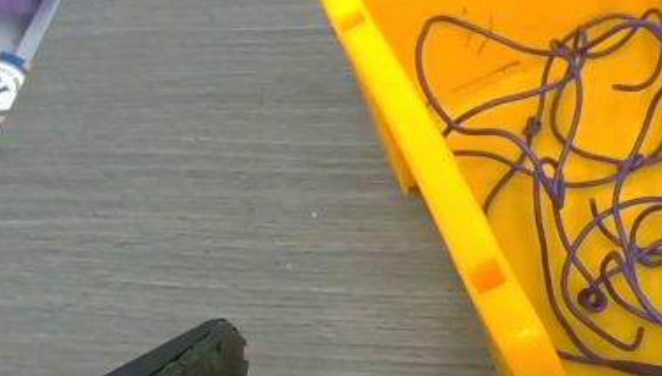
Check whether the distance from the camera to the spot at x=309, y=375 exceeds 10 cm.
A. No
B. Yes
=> B. Yes
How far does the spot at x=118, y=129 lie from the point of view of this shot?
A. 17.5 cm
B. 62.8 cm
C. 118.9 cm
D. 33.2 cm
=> D. 33.2 cm
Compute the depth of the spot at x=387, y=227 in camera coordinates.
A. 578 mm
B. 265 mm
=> B. 265 mm
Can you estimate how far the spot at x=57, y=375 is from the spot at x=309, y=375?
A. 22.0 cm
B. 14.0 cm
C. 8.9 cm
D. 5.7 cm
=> C. 8.9 cm
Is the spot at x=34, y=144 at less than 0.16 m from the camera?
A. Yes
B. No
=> B. No
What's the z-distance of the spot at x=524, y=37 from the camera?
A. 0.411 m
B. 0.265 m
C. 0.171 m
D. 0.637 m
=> B. 0.265 m
